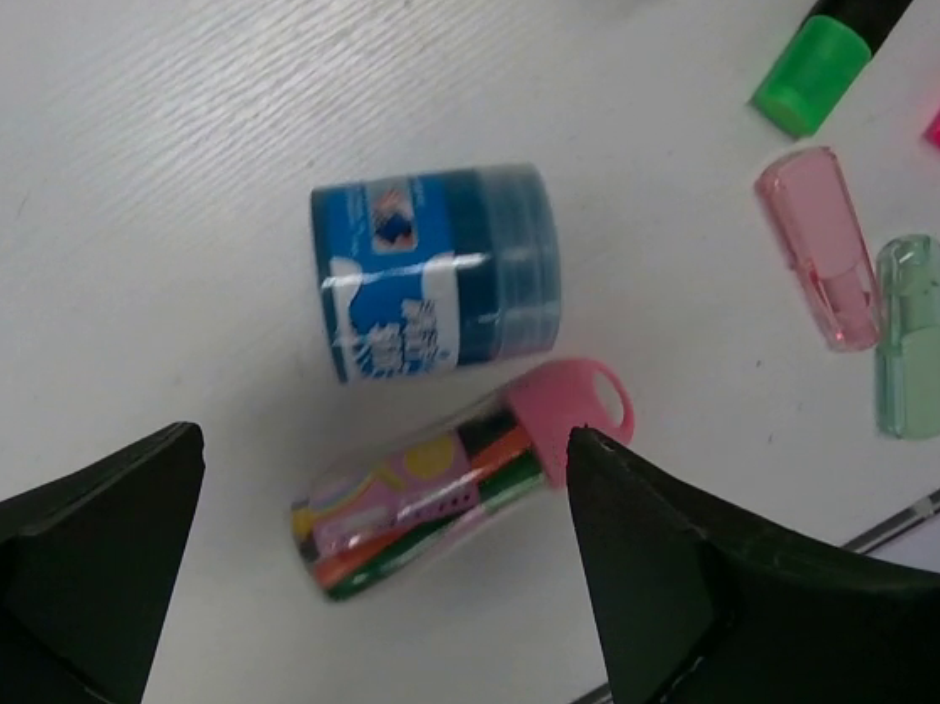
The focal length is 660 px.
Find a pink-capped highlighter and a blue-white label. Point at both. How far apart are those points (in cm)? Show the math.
Pink-capped highlighter: at (806, 196), depth ≈ 24.5 cm
Blue-white label: at (389, 229), depth ≈ 19.0 cm
Offset in the image plane ≈ 15.6 cm
Depth offset = 24.5 − 19.0 = 5.5 cm
Distance = √(offset in the image plane² + depth offset²) = √(15.6² + 5.5²) = 16.5 cm
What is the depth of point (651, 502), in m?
0.10
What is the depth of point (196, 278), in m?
0.25
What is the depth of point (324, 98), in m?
0.23
